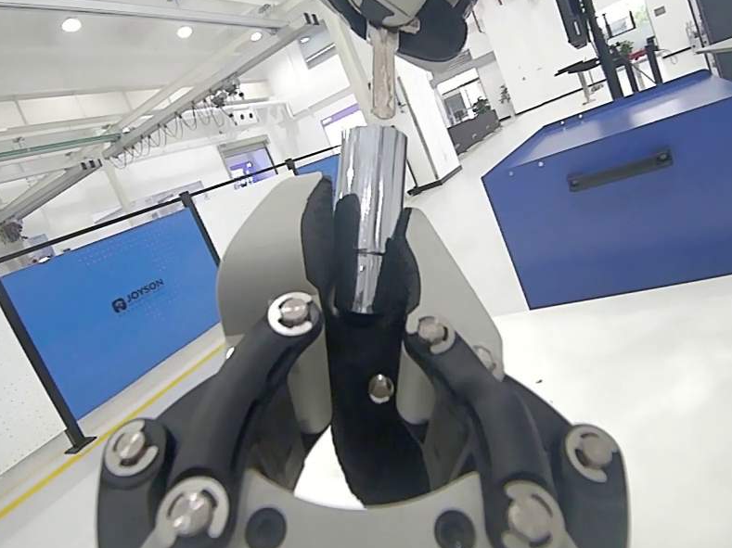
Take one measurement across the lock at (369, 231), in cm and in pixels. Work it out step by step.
Physical size ≈ 5.4 cm
Opposite edges: (368, 313), (371, 124)
Size in pixels = sqrt((371 - 368)^2 + (313 - 124)^2) = 189 px
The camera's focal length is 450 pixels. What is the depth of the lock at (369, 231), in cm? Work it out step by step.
Depth = focal length * physical size / size in pixels = 450 * 5.4 / 189 = 12.9 cm
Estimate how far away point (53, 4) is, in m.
4.077
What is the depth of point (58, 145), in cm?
582.5
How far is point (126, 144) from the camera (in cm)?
651.9
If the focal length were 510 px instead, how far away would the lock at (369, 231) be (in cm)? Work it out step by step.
Depth = focal length * physical size / size in pixels = 510 * 5.4 / 189 = 14.6 cm
